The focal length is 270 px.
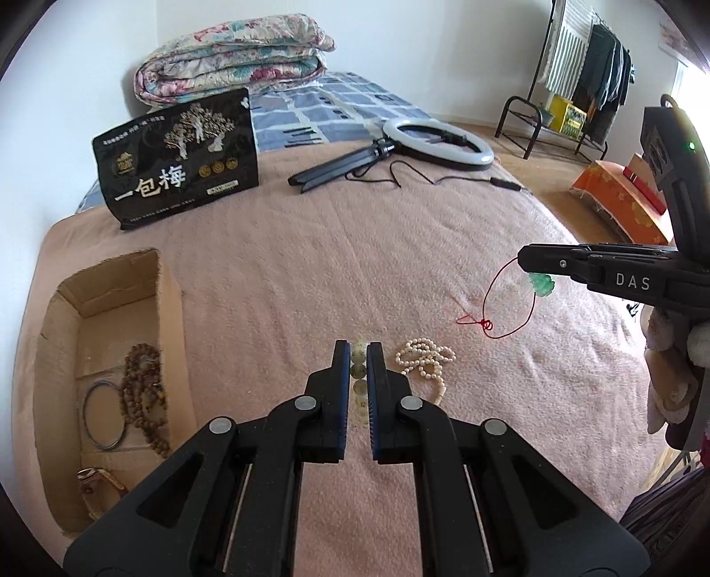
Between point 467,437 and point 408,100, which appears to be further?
point 408,100

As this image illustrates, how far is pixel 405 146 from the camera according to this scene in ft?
1.509

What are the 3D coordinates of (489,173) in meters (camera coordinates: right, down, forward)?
(0.265, -0.212, 0.470)

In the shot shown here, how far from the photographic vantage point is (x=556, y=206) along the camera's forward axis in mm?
1087

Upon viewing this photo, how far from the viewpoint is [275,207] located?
0.341 meters

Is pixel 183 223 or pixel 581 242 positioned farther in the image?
pixel 581 242

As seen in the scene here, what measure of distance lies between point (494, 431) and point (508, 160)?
1.718 meters

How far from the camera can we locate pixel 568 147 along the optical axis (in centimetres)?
190.5

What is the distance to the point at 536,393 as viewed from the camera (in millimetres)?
210

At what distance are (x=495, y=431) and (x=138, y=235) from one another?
425 mm

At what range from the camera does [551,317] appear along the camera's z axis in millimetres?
267

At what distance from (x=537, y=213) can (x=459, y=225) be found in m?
0.195

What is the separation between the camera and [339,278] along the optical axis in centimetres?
27.5

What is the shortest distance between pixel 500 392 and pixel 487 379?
0.018m

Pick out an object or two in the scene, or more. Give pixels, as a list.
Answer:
- white pearl necklace [424,357]
- metal bangle [104,415]
- pale jade bead bracelet [358,364]
- folded quilt [235,58]
- ring light [437,142]
- red cord [510,306]

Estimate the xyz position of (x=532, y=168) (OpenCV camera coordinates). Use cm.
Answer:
(109.2, -69.0, 133.8)

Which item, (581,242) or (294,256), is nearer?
(294,256)

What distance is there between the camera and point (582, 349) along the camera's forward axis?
24.2 cm
